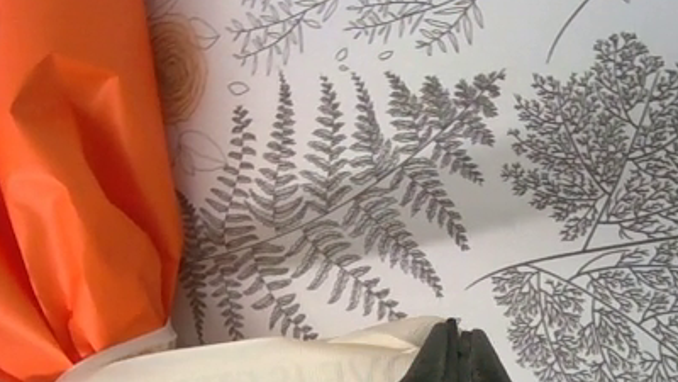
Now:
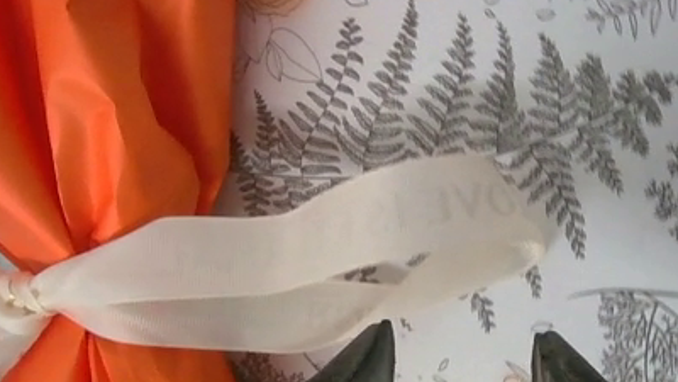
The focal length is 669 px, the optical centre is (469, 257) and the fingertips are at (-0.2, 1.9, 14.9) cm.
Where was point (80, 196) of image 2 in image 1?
[52, 288]
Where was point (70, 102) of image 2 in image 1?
[28, 199]
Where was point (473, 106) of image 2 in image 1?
[348, 147]
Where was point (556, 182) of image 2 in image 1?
[429, 190]
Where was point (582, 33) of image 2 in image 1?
[417, 61]
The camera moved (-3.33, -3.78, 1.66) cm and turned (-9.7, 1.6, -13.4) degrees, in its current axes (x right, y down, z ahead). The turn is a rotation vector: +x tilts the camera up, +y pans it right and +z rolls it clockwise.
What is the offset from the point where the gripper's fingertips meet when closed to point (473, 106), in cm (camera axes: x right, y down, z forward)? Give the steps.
Match in image 1: (348, 147)
Lens distortion: small
With the camera's turn undone = (348, 147) rotated by (9.7, -1.6, 13.4) degrees = (367, -3)
Disparity in y = -3 − 106 = -109 px
Pixels from centre = -3 − 257 = -260 px
Depth = (focal length × move down − pixels from centre × move ahead) ÷ disparity = (669 × (-3.78) − (-260) × 1.66) ÷ (-109) = (-2528.82 − (-431.6)) ÷ (-109) = -2097.22 ÷ (-109) = 19.2 cm
Right of the camera = (x − centre x) × depth ÷ focal length = (473 − 469) × 19.2 ÷ 669 = 0.1 cm
Down from the camera = (y − centre y) × depth ÷ focal length = (106 − 257) × 19.2 ÷ 669 = -4.3 cm
From the fingertips = (right, down, depth) − fingertips = (0.1, -4.3, 19.2) − (-0.2, 1.9, 14.9) = (0.3, -6.2, 4.3) cm
Between the fingers? no
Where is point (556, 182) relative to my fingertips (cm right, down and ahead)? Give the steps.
Match in image 1: (429, 190)
Lens distortion: small
With the camera's turn undone = (429, 190) rotated by (9.7, -1.6, 13.4) degrees = (439, 63)
Disparity in y = 63 − 182 = -119 px
Pixels from centre = 63 − 257 = -194 px
Depth = (focal length × move down − pixels from centre × move ahead) ÷ disparity = (669 × (-3.78) − (-194) × 1.66) ÷ (-119) = (-2528.82 − (-322.04)) ÷ (-119) = -2206.78 ÷ (-119) = 18.5 cm
Right of the camera = (x − centre x) × depth ÷ focal length = (556 − 469) × 18.5 ÷ 669 = 2.4 cm
Down from the camera = (y − centre y) × depth ÷ focal length = (182 − 257) × 18.5 ÷ 669 = -2.1 cm
From the fingertips = (right, down, depth) − fingertips = (2.4, -2.1, 18.5) − (-0.2, 1.9, 14.9) = (2.6, -4.0, 3.6) cm
Between the fingers? no
